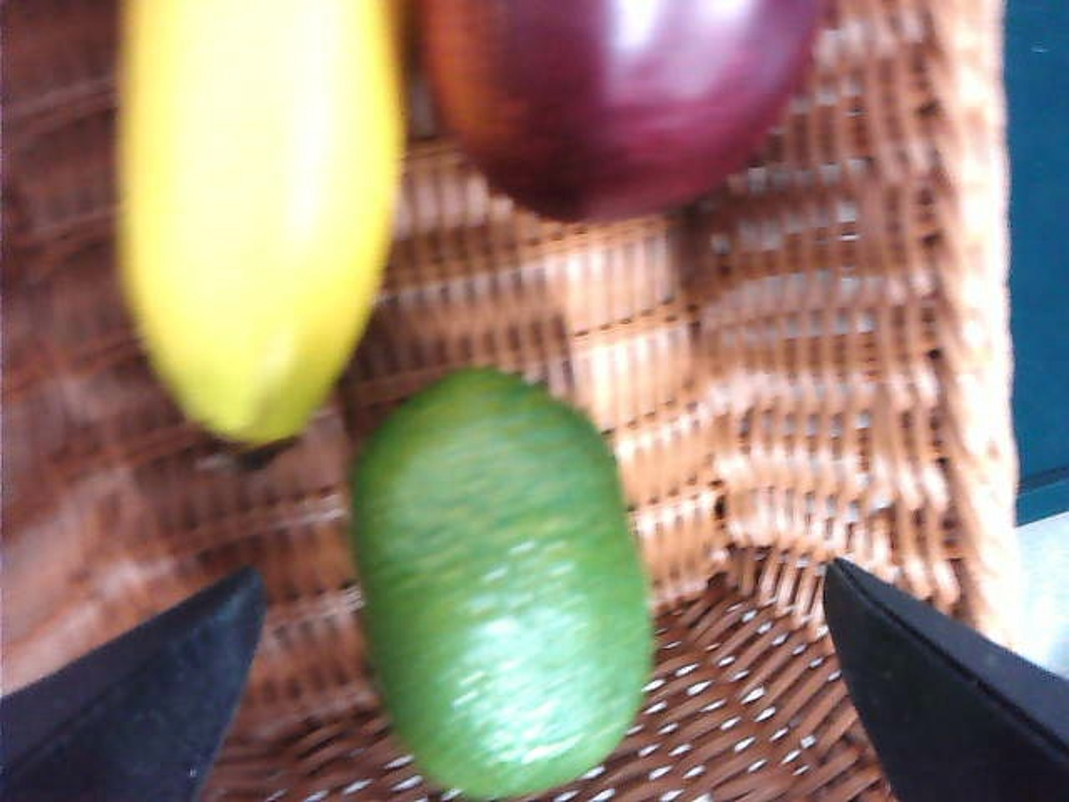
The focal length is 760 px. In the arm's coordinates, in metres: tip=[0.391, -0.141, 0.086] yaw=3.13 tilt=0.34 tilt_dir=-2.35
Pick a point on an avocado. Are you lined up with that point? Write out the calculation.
Avocado: at (510, 627)
Where the gripper would land: (552, 583)
Error right in the picture ≈ -0.008 m
Error up in the picture ≈ -0.005 m
Picture right, in the arm's axes = (cos(yaw), sin(yaw)) = (cos(3.13), sin(3.13)) = (-1.000, 0.012)
Picture up, in the arm's axes = (-sin(yaw), cos(yaw)) = (-0.012, -1.000)
Move = error right × picture right + error up × picture up = -0.008 × (-1.000, 0.012) + (-0.005) × (-0.012, -1.000) = (0.008, 0.005) m
Goal = tip + move = (0.391, -0.141) + (0.008, 0.005) = (0.399, -0.136) m
Length of the move = √(0.008² + 0.005²) = 0.009 m
Lined up (within 0.02 m)? 0.009 < 0.02, so yes
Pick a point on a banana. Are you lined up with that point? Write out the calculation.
Banana: at (261, 132)
Where the gripper would land: (552, 583)
Error right in the picture ≈ -0.042 m
Error up in the picture ≈ 0.070 m
Picture right, in the arm's axes = (cos(yaw), sin(yaw)) = (cos(3.13), sin(3.13)) = (-1.000, 0.012)
Picture up, in the arm's axes = (-sin(yaw), cos(yaw)) = (-0.012, -1.000)
Move = error right × picture right + error up × picture up = -0.042 × (-1.000, 0.012) + 0.070 × (-0.012, -1.000) = (0.041, -0.071) m
Goal = tip + move = (0.391, -0.141) + (0.041, -0.071) = (0.432, -0.212) m
Length of the move = √(0.041² + (-0.071)²) = 0.082 m
Lined up (within 0.02 m)? 0.082 ≥ 0.02, so no
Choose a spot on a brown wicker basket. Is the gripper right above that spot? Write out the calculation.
Brown wicker basket: at (785, 350)
Where the gripper would land: (552, 583)
Error right in the picture ≈ 0.056 m
Error up in the picture ≈ 0.036 m
Picture right, in the arm's axes = (cos(yaw), sin(yaw)) = (cos(3.13), sin(3.13)) = (-1.000, 0.012)
Picture up, in the arm's axes = (-sin(yaw), cos(yaw)) = (-0.012, -1.000)
Move = error right × picture right + error up × picture up = 0.056 × (-1.000, 0.012) + 0.036 × (-0.012, -1.000) = (-0.056, -0.035) m
Goal = tip + move = (0.391, -0.141) + (-0.056, -0.035) = (0.335, -0.176) m
Length of the move = √((-0.056)² + (-0.035)²) = 0.066 m
Lined up (within 0.02 m)? 0.066 ≥ 0.02, so no
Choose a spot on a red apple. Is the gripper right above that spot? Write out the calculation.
Red apple: at (598, 109)
Where the gripper would land: (552, 583)
Error right in the picture ≈ 0.003 m
Error up in the picture ≈ 0.071 m
Picture right, in the arm's axes = (cos(yaw), sin(yaw)) = (cos(3.13), sin(3.13)) = (-1.000, 0.012)
Picture up, in the arm's axes = (-sin(yaw), cos(yaw)) = (-0.012, -1.000)
Move = error right × picture right + error up × picture up = 0.003 × (-1.000, 0.012) + 0.071 × (-0.012, -1.000) = (-0.004, -0.071) m
Goal = tip + move = (0.391, -0.141) + (-0.004, -0.071) = (0.387, -0.212) m
Length of the move = √((-0.004)² + (-0.071)²) = 0.071 m
Lined up (within 0.02 m)? 0.071 ≥ 0.02, so no
